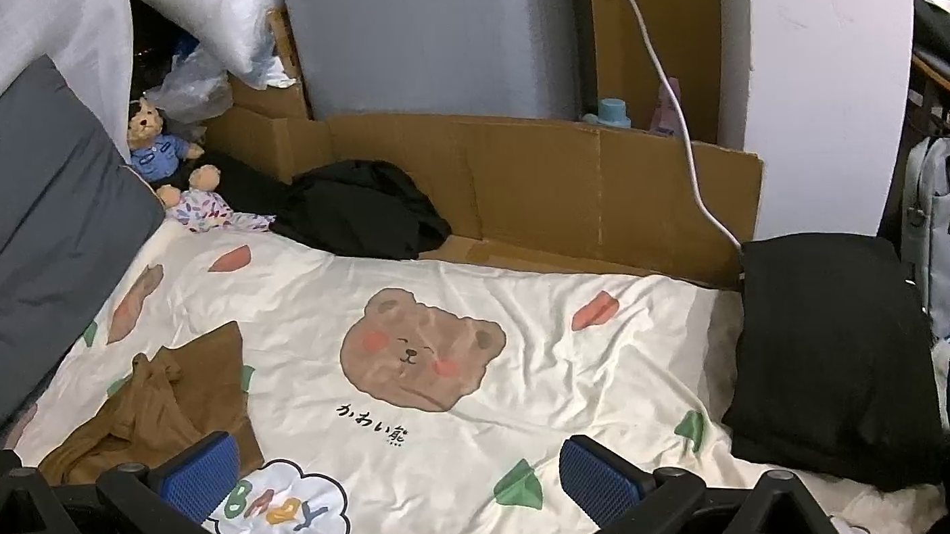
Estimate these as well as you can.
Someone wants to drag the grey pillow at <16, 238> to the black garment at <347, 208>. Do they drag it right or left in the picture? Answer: Right
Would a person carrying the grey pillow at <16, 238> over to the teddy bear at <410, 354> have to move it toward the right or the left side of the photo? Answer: Right
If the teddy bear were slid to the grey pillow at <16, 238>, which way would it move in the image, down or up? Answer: Up
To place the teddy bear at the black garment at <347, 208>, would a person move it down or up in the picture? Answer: Up
